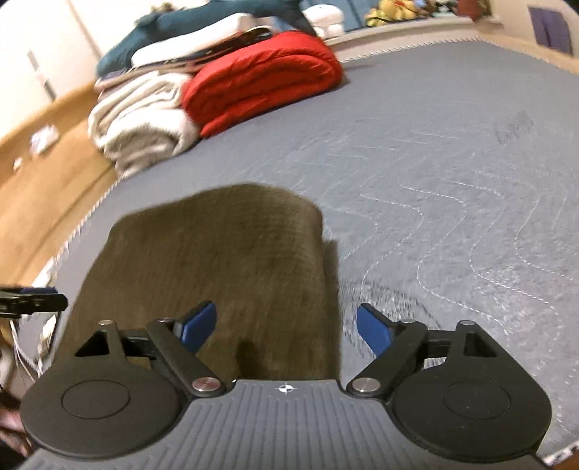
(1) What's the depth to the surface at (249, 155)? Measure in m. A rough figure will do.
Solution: It's 0.62 m away.
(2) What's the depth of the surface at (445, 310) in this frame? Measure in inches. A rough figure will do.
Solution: Close to 8 in.
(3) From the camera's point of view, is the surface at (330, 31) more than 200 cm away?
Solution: no
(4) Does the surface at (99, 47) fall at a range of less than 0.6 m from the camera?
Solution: no
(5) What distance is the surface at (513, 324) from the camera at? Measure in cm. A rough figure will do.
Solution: Roughly 15 cm from the viewpoint.
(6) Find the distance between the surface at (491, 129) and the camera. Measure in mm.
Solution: It's roughly 335 mm from the lens.
